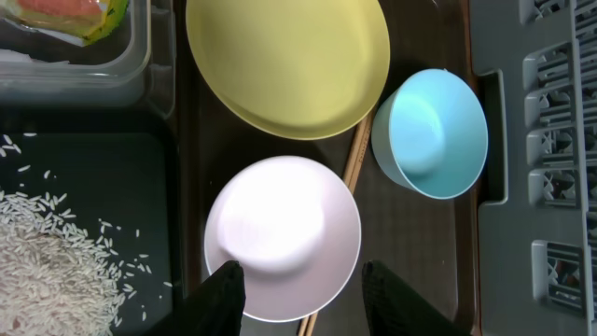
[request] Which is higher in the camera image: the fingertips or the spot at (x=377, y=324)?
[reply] The fingertips.
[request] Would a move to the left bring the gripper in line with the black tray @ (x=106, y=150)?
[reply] Yes.
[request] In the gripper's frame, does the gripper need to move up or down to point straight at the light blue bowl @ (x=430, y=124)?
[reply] Down.
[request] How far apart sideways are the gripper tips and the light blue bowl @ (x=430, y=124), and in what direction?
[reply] 140 millimetres right.
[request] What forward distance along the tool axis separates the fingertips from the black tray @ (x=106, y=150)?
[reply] 133 millimetres.
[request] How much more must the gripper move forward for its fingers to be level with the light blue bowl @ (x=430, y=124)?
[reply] 245 millimetres.
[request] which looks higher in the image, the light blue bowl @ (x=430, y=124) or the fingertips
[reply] The light blue bowl @ (x=430, y=124).
